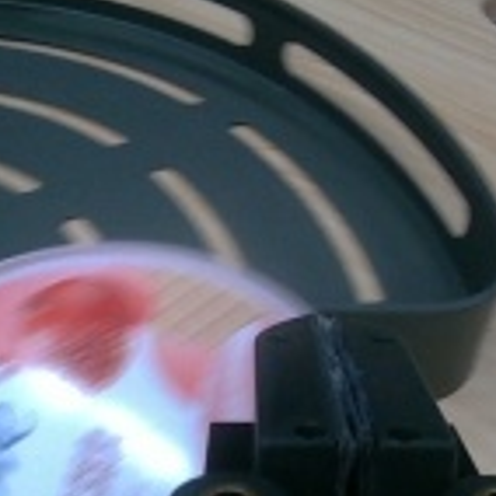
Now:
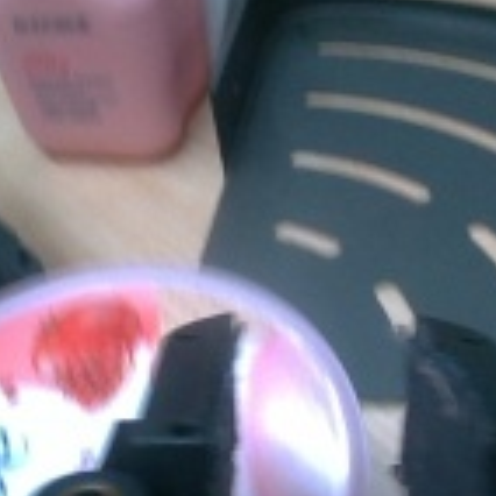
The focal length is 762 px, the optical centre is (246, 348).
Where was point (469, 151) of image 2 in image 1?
[85, 146]
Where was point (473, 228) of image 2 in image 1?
[72, 220]
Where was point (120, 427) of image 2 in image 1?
on the gripper
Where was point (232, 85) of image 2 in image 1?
out of view
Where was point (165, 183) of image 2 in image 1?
out of view
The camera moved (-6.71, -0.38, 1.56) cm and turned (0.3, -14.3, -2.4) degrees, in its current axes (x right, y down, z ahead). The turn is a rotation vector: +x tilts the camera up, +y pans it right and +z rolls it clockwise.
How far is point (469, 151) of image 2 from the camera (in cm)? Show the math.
In image 1: (85, 146)
Lens distortion: small
With the camera's turn undone = (85, 146) rotated by (-0.3, 14.3, 2.4) degrees = (286, 152)
Disparity in x = 286 − 469 = -183 px
Pixels from centre = 286 − 246 = 40 px
Depth = (focal length × move right − pixels from centre × move ahead) / disparity = (762 × (-6.71) − 40 × 1.56) / (-183) = (-5113.02 − 62.4) / (-183) = -5175.42 / (-183) = 28.3 cm
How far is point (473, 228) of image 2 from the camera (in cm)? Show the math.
In image 1: (72, 220)
Lens distortion: small
With the camera's turn undone = (72, 220) rotated by (-0.3, 14.3, 2.4) degrees = (270, 224)
Disparity in x = 270 − 473 = -203 px
Pixels from centre = 270 − 246 = 24 px
Depth = (focal length × move right − pixels from centre × move ahead) / disparity = (762 × (-6.71) − 24 × 1.56) / (-203) = (-5113.02 − 37.44) / (-203) = -5150.46 / (-203) = 25.4 cm
